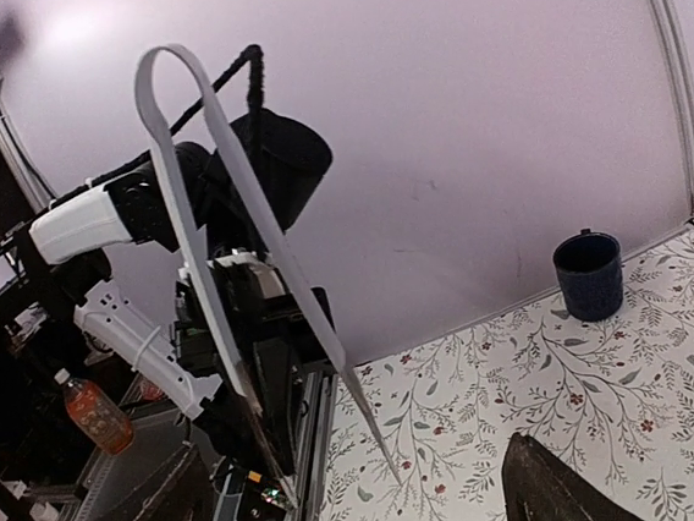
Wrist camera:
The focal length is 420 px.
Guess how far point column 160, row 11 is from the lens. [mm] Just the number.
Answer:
467
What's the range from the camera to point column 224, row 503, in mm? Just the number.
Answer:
495
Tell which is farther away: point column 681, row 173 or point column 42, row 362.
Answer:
point column 42, row 362
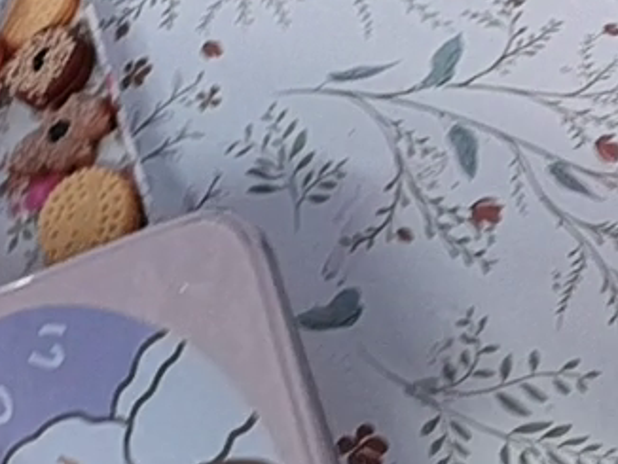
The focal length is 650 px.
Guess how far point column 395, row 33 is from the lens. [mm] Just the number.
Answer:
261
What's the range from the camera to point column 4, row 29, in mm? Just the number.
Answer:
313
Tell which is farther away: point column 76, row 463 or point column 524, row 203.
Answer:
point column 524, row 203
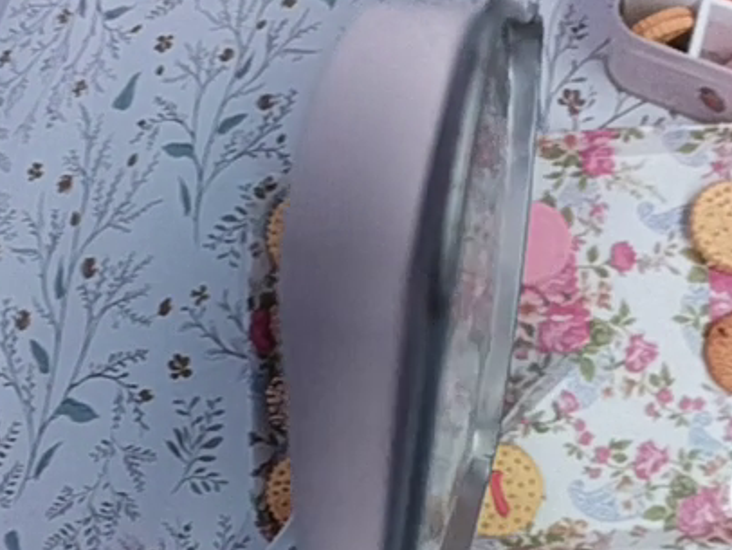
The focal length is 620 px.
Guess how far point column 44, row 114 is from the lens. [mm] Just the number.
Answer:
440
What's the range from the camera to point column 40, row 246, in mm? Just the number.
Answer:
414
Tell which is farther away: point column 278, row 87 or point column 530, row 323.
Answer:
point column 278, row 87
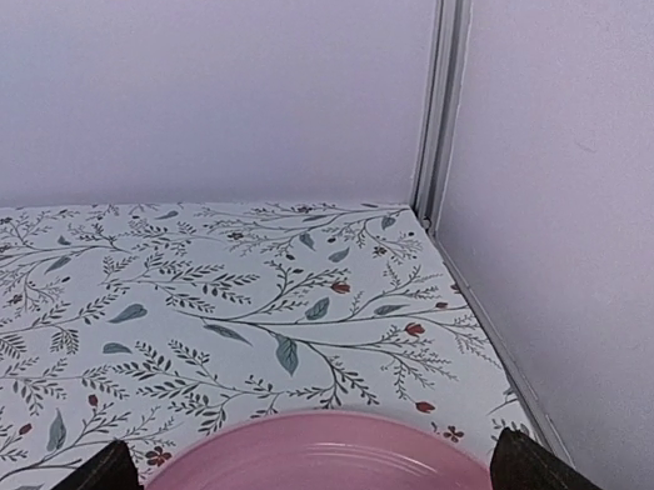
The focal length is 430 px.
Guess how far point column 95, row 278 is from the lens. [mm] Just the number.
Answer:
340
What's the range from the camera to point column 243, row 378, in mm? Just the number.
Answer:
264
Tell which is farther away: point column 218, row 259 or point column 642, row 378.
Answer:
point column 218, row 259
